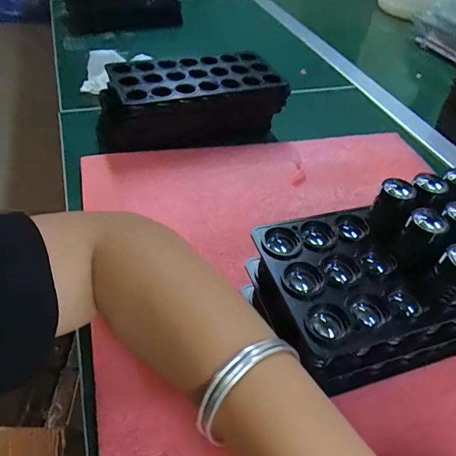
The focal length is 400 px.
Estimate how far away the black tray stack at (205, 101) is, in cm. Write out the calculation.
Edges: (100, 107), (290, 90)
True size ≈ 22.8 cm
Size in pixels = √((290 − 100)² + (107 − 90)²) = 191 px
Distance = focal length × true size ÷ size in pixels = 400 × 22.8 ÷ 191 = 47.7 cm
